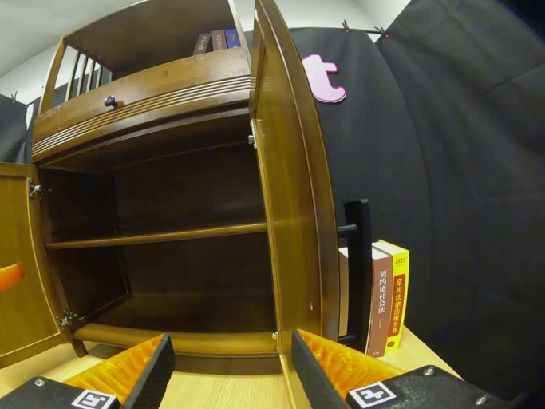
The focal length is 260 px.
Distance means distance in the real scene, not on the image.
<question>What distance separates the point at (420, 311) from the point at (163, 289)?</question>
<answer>About 1.033 metres, straight-line.</answer>
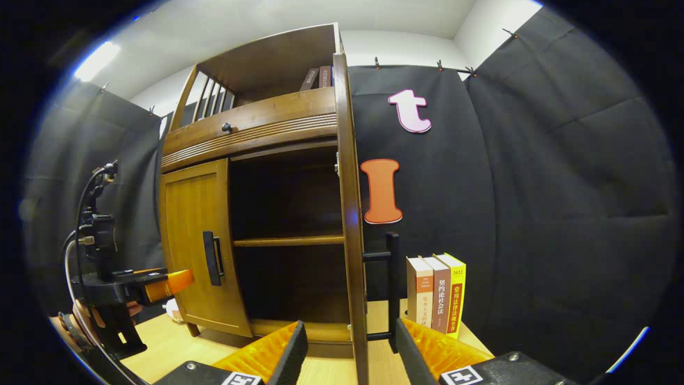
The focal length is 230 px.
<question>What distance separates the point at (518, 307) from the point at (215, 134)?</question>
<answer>About 1.371 metres, straight-line.</answer>
